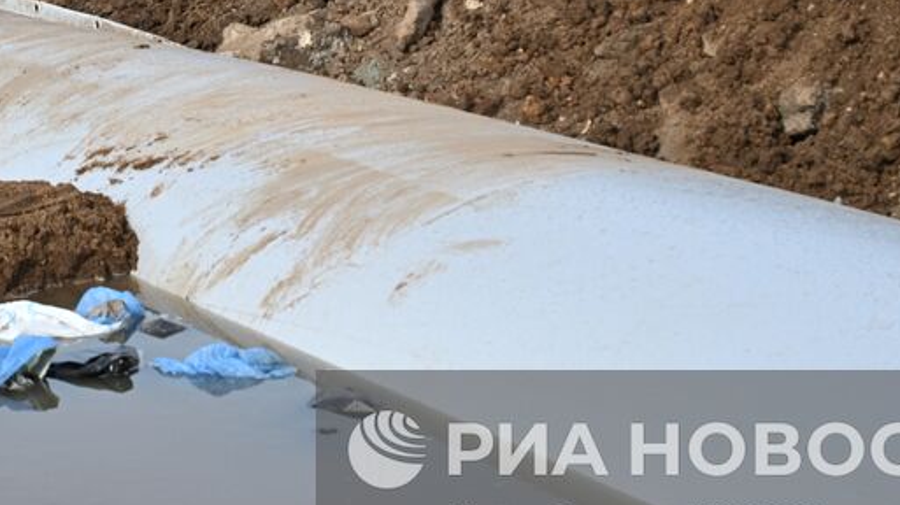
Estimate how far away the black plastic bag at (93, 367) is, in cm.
661.3
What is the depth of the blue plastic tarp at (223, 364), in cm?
648.0
